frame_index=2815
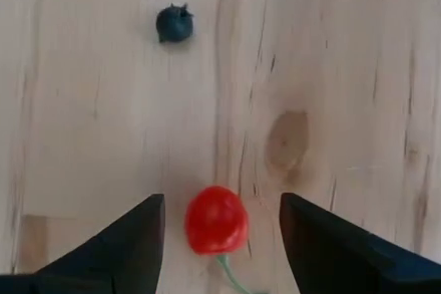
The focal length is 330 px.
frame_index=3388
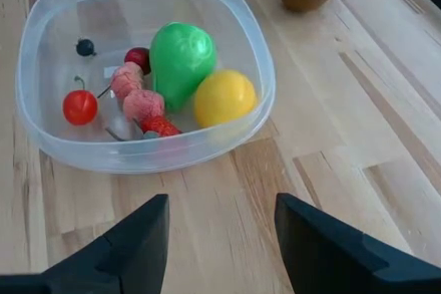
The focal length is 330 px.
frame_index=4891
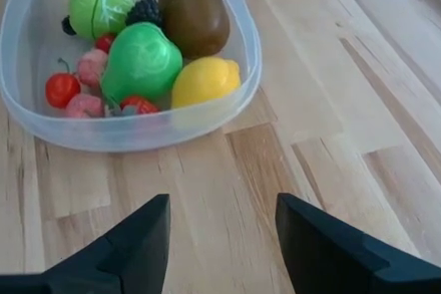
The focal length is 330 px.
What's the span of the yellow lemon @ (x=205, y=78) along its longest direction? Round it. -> Approximately 4 cm.
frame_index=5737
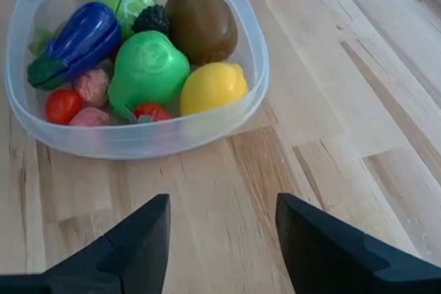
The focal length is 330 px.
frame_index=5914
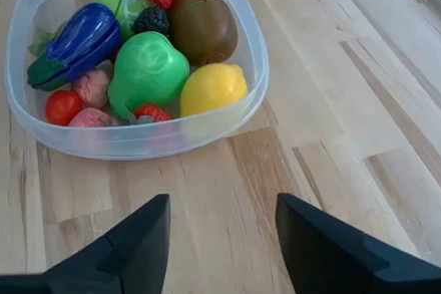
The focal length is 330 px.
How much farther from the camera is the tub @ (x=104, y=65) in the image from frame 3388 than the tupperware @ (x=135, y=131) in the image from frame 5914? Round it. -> 8 cm.
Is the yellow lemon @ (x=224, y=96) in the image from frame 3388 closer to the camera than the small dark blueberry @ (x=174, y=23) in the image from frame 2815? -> No.
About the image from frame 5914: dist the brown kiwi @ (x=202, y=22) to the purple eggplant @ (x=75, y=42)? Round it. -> Approximately 9 cm.
